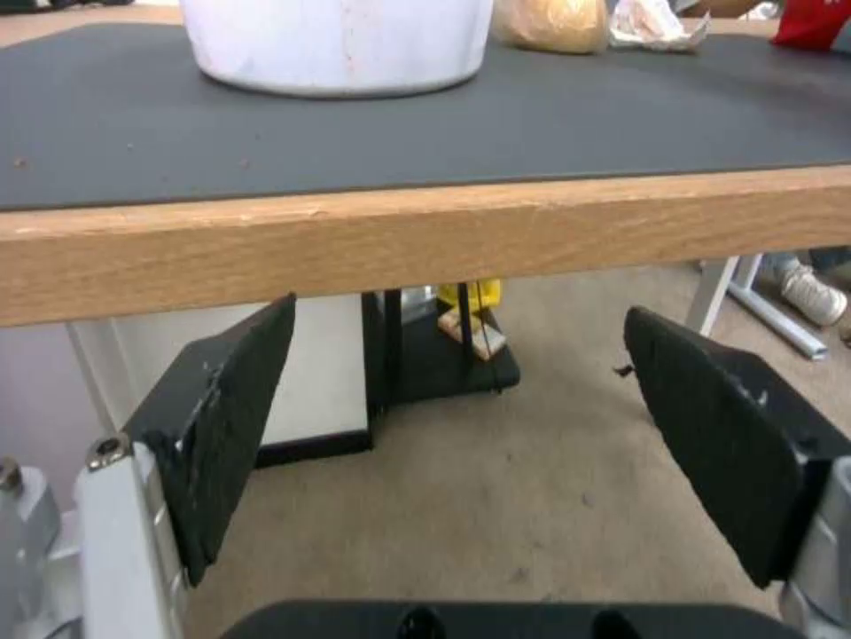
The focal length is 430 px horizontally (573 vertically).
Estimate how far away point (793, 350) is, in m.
1.448
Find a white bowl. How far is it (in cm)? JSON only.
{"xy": [300, 47], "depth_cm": 20.7}
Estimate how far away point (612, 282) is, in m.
1.713
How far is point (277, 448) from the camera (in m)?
1.038
